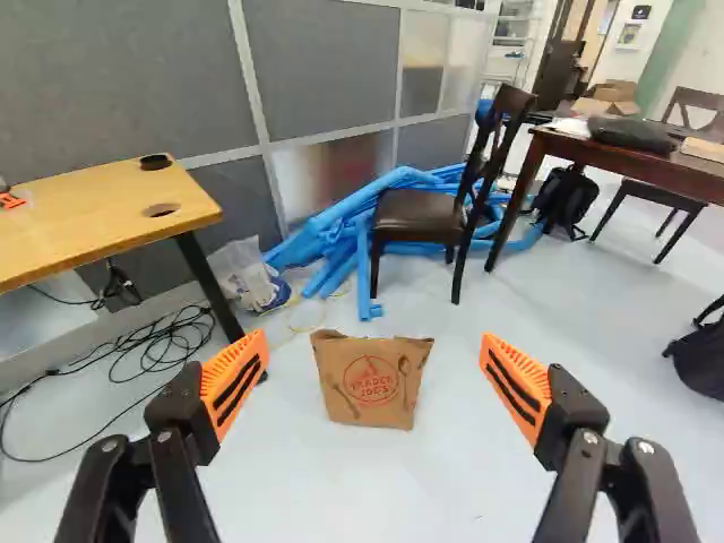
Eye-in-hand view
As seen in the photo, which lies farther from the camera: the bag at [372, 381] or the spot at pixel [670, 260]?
the spot at pixel [670, 260]
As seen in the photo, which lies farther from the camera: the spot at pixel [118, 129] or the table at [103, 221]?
the spot at pixel [118, 129]
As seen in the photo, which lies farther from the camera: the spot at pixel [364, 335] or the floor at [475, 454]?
the spot at pixel [364, 335]
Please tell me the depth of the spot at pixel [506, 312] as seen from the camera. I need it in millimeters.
Approximately 1375 mm.
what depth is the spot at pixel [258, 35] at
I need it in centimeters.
Close to 99 cm.
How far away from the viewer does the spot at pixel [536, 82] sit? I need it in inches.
About 234 in from the camera.
